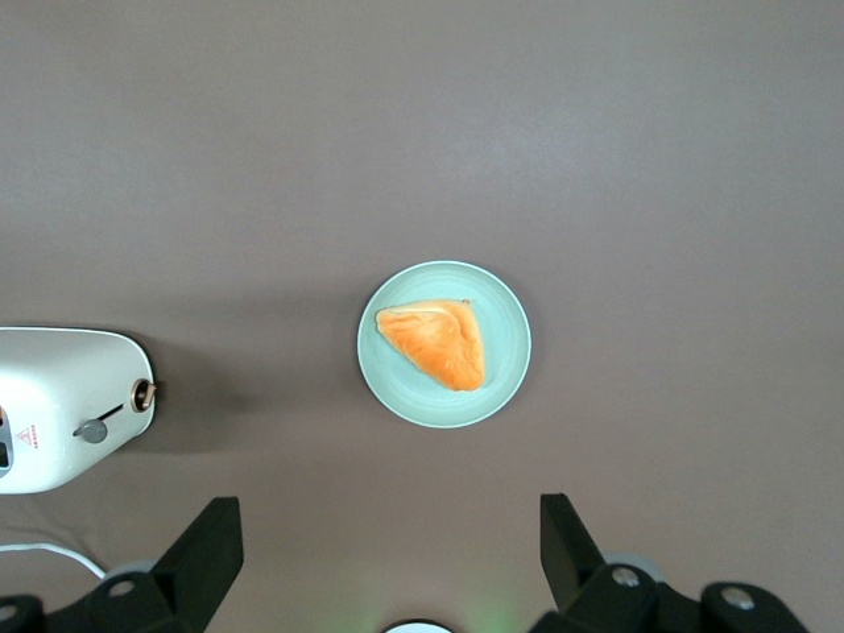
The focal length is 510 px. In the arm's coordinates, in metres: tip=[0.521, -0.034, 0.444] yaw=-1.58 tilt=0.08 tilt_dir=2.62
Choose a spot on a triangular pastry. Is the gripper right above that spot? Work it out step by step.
Triangular pastry: pixel (435, 343)
Spot straight below the gripper: (436, 287)
Gap right in the image ≈ -0.001 m
Gap up in the image ≈ -0.057 m
Image right, in the arm's axes = (cos(yaw), sin(yaw)) = (cos(-1.58), sin(-1.58)) = (-0.009, -1.000)
Image up, in the arm's axes = (-sin(yaw), cos(yaw)) = (1.000, -0.009)
Move = gap right × image right + gap up × image up = -0.001 × (-0.009, -1.000) + (-0.057) × (1.000, -0.009) = (-0.057, 0.002) m
Target = tip + move = (0.521, -0.034) + (-0.057, 0.002) = (0.464, -0.032) m
Distance to move = √((-0.057)² + 0.002²) = 0.057 m
Lined up (within 0.02 m)? 0.057 ≥ 0.02, so no
